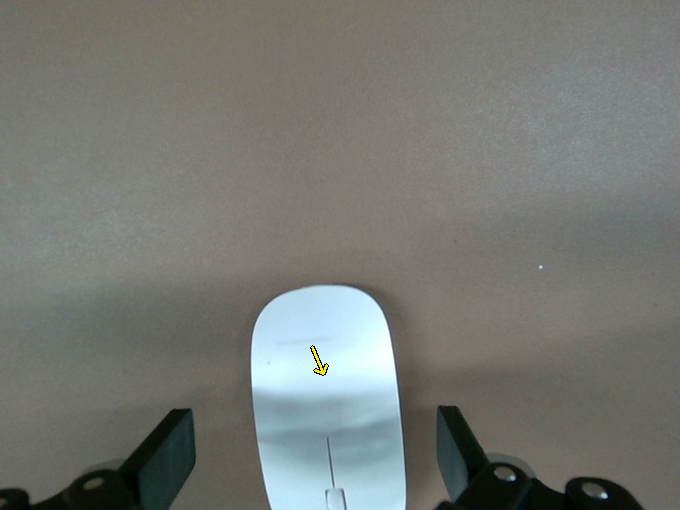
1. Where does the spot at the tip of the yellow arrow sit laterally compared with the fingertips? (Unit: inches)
right: 0.1
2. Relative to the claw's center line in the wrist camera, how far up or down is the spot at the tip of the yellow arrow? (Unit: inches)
up: 0.7
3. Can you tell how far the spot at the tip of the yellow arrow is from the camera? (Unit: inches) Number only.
6.5
